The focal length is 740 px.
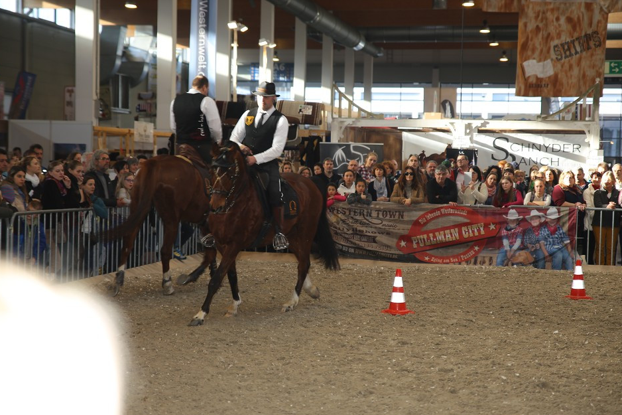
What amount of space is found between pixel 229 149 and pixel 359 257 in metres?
5.79

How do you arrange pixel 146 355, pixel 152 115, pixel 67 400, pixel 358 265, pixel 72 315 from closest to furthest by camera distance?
1. pixel 67 400
2. pixel 146 355
3. pixel 72 315
4. pixel 358 265
5. pixel 152 115

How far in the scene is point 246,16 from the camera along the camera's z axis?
3257 cm

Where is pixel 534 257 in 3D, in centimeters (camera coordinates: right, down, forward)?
(366, 82, 1216)

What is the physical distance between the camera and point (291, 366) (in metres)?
5.98

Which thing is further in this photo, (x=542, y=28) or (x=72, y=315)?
(x=542, y=28)

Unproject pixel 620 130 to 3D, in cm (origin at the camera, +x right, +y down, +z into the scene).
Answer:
(1875, -466, 4504)

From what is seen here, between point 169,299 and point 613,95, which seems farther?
point 613,95

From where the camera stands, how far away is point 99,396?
5.02 metres

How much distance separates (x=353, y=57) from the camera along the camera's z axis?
37.7 metres

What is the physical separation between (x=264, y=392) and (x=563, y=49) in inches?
600

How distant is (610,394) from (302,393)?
2.17 metres

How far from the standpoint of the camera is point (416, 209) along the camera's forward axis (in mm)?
12432

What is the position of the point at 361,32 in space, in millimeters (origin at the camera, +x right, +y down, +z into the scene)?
(2401, -8257, 35186)

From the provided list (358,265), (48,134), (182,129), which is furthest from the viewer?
(48,134)

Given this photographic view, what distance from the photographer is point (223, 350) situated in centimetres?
645

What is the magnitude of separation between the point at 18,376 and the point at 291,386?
199cm

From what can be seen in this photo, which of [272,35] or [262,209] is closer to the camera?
[262,209]

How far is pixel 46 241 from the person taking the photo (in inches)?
343

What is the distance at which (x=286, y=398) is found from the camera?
5.08m

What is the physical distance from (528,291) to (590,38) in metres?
10.2

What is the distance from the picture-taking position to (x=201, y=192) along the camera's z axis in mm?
9222

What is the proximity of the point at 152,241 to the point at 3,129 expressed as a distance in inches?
291
